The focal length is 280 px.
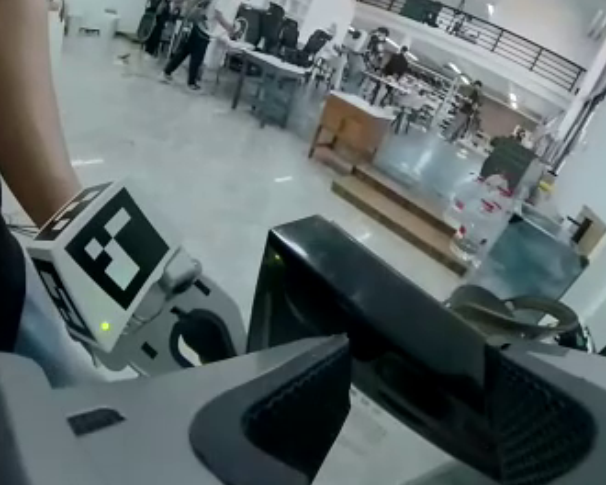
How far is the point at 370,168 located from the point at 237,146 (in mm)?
1295

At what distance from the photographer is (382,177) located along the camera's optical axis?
97.53 inches

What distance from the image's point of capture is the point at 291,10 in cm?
435.9

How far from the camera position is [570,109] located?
10.808 ft

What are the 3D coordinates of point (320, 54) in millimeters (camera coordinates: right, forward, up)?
(90, 4654, 3480)

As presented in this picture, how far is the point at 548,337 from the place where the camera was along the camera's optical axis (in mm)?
699

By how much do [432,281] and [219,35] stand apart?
13.182 ft

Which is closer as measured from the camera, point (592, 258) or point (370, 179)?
point (592, 258)

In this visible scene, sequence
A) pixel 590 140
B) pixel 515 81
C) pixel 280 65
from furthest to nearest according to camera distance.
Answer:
pixel 515 81 → pixel 280 65 → pixel 590 140

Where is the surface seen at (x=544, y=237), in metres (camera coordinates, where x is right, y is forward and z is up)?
(1.179, 1.039, -0.014)

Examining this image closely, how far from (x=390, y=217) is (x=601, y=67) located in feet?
18.835

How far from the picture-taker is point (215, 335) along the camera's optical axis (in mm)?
281

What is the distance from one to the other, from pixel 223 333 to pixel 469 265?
2.066 m

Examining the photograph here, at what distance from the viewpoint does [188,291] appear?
262 mm

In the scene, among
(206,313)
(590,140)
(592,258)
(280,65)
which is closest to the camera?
(206,313)

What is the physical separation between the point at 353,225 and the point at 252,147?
4.371ft

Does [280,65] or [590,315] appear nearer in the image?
[590,315]

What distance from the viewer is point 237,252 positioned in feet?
5.834

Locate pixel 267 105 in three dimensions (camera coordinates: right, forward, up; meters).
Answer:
(-0.522, 3.331, 1.637)

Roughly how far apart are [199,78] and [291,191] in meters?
2.480

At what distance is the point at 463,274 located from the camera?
188.8cm

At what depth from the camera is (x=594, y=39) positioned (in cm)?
257.8
